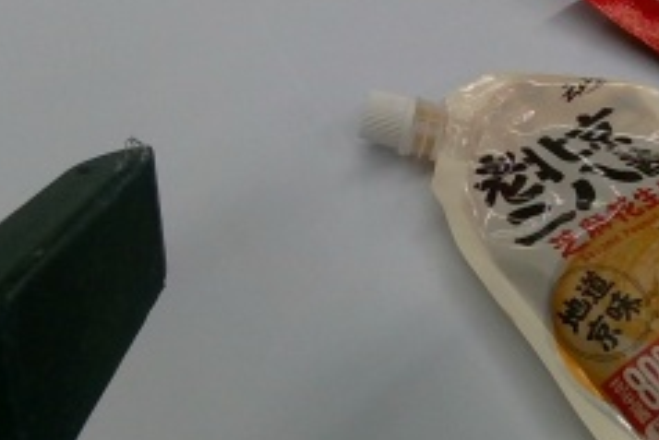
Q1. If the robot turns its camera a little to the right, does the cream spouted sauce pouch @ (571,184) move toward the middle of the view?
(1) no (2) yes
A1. 2

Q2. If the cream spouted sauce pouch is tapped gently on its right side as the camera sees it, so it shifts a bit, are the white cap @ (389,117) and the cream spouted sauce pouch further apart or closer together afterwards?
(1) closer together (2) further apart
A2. 1

